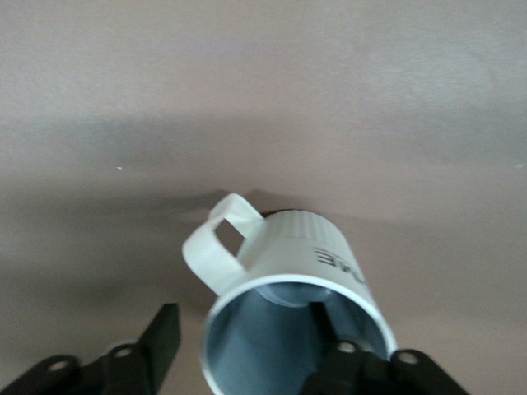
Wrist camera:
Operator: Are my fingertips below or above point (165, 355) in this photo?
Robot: above
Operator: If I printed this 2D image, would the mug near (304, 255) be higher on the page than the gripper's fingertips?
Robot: yes
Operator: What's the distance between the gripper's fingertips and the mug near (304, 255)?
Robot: about 4.9 cm
